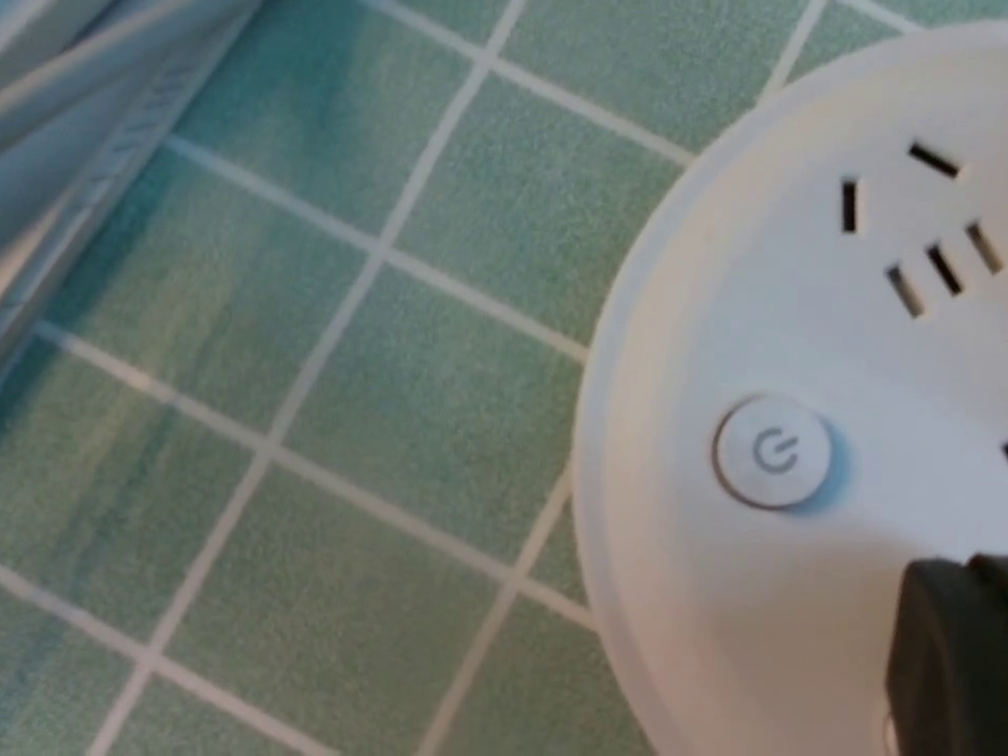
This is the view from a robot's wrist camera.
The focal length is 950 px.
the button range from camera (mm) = 131
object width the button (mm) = 15
